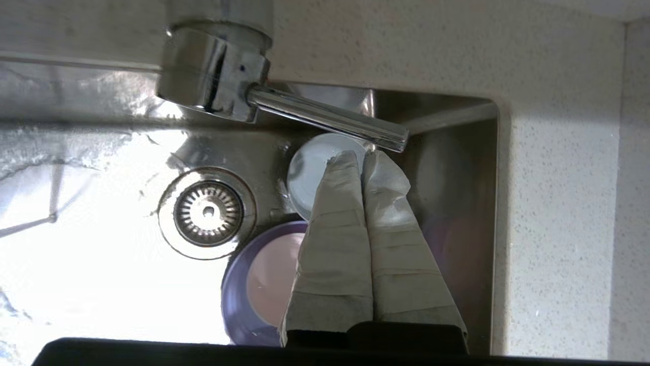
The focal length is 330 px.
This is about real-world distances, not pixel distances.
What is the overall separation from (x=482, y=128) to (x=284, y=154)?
0.791 feet

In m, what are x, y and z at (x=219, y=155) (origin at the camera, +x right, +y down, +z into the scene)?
(-0.132, -0.036, 0.410)

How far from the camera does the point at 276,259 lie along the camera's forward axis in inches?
16.51

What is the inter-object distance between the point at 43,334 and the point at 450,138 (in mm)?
499

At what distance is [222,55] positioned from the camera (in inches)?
5.15

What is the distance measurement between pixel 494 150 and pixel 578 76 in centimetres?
11.7

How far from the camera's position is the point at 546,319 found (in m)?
0.326

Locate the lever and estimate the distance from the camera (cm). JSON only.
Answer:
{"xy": [325, 117], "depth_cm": 13.6}

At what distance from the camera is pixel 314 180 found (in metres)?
0.451

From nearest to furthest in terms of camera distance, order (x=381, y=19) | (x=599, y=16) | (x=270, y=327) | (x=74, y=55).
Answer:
(x=74, y=55), (x=381, y=19), (x=599, y=16), (x=270, y=327)

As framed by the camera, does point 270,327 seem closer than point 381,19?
No

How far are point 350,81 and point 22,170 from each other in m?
0.354

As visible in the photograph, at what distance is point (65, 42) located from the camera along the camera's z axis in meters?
0.175

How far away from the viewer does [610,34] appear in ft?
1.085

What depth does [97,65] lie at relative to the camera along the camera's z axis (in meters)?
0.184

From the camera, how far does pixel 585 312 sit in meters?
0.345

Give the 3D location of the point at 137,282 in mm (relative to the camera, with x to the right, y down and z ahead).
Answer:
(-225, 118, 391)

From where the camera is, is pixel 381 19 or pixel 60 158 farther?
pixel 60 158
